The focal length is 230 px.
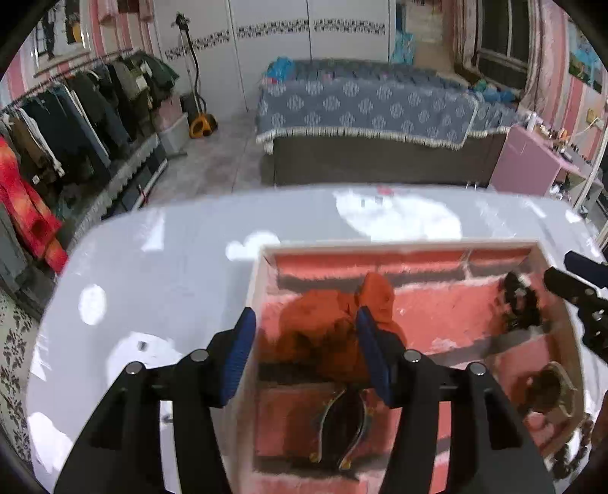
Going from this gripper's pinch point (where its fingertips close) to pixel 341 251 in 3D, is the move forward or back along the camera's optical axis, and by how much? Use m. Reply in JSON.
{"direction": "forward", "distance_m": 0.072}

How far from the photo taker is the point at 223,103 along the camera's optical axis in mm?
2526

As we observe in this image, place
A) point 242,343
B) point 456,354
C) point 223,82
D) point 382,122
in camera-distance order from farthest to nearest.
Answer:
point 223,82, point 382,122, point 456,354, point 242,343

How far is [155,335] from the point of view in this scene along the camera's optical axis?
0.180 m

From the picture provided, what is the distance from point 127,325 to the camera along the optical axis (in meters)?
0.185

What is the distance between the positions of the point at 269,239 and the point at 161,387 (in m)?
0.198

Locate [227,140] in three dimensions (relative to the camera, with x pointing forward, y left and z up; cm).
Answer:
(221.3, 82.7, 117.0)

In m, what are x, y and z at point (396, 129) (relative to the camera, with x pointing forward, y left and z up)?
(1.097, -0.509, 0.660)

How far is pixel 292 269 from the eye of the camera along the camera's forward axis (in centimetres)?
21.7

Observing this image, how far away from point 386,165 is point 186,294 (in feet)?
4.390

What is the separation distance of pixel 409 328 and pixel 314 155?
3.903ft

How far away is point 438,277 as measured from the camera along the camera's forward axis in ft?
0.660

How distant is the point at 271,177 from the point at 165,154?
51.47 inches

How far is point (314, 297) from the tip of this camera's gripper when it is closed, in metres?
0.020

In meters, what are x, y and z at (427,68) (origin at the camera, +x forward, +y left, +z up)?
(2.073, -1.626, 2.395)

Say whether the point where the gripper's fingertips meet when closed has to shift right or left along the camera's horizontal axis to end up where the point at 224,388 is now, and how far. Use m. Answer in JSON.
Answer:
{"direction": "left", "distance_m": 0.027}

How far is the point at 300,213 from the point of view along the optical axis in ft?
0.888

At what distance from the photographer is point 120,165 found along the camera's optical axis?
1299 mm

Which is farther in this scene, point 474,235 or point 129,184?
point 129,184

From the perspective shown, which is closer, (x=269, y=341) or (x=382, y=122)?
(x=269, y=341)

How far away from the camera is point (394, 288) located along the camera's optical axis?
0.200 meters

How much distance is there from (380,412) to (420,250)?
0.146m

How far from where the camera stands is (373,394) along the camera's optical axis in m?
0.143

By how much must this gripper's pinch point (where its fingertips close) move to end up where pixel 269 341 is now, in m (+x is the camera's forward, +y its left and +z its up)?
(0.048, 0.028, -0.040)

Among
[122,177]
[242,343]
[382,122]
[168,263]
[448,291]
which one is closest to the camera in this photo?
[242,343]

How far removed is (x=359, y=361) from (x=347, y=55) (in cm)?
327.2
